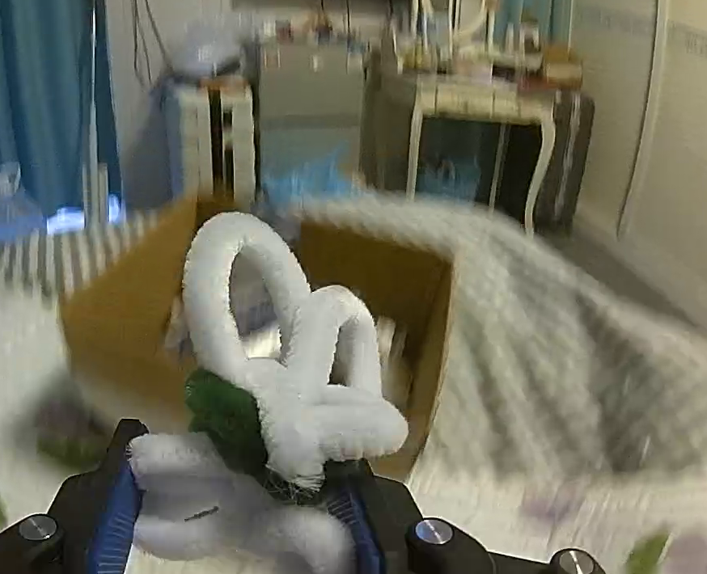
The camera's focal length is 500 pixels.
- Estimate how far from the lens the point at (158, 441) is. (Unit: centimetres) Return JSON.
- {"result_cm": 9.7}
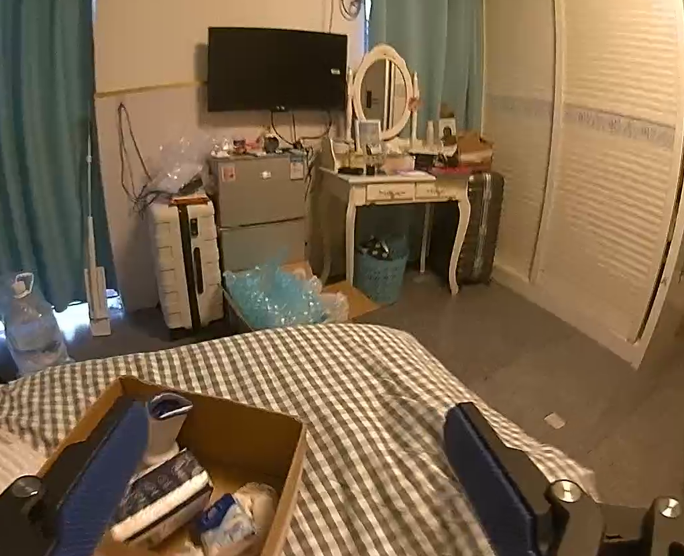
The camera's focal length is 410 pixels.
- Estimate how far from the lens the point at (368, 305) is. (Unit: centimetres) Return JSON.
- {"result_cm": 176.9}
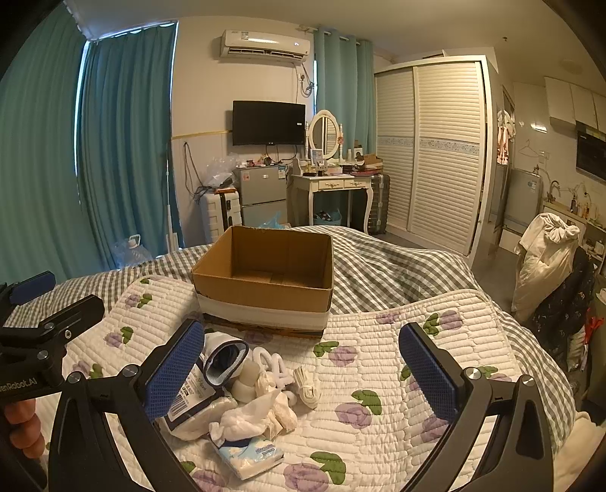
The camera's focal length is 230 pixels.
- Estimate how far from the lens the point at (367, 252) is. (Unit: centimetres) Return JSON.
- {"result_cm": 59.2}
